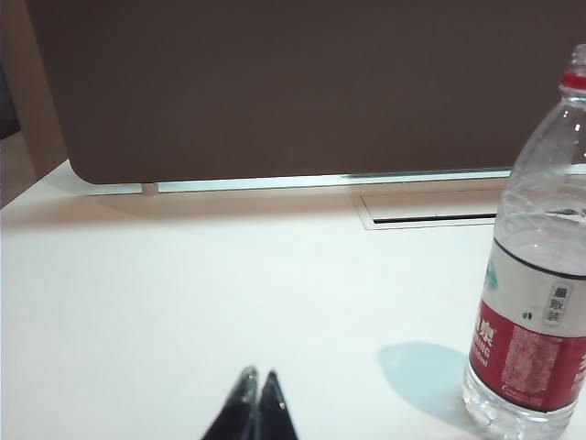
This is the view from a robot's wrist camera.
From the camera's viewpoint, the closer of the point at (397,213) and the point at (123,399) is the point at (123,399).
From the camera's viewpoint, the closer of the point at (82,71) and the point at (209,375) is the point at (209,375).
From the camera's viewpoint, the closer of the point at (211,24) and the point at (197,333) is the point at (197,333).
